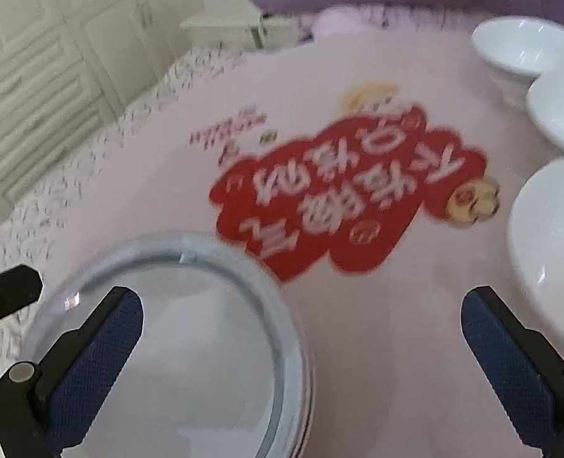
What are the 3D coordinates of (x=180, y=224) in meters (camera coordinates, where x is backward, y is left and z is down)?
(-0.305, 0.082, -0.002)

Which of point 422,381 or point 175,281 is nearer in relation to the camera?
point 422,381

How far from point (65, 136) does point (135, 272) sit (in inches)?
61.86

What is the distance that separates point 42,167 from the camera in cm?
144.9

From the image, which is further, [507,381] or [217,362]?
[217,362]

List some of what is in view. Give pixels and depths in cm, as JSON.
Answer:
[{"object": "red sticker", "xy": [350, 199], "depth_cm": 26.9}, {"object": "plate", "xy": [175, 368], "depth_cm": 20.7}]

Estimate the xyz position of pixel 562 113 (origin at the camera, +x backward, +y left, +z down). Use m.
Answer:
(-0.209, -0.197, -0.075)

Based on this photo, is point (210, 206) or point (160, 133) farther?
point (160, 133)

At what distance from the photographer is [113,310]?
9.5 cm

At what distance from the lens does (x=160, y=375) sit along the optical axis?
0.681ft

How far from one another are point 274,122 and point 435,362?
26.2 cm

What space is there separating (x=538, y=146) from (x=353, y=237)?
165 mm

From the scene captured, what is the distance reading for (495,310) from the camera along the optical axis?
0.09 metres

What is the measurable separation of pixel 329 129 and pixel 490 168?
0.468ft

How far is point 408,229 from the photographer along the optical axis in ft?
0.78

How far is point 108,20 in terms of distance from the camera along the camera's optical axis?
1.41 m

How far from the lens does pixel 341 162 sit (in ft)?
0.97

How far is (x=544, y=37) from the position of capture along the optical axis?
25.9cm
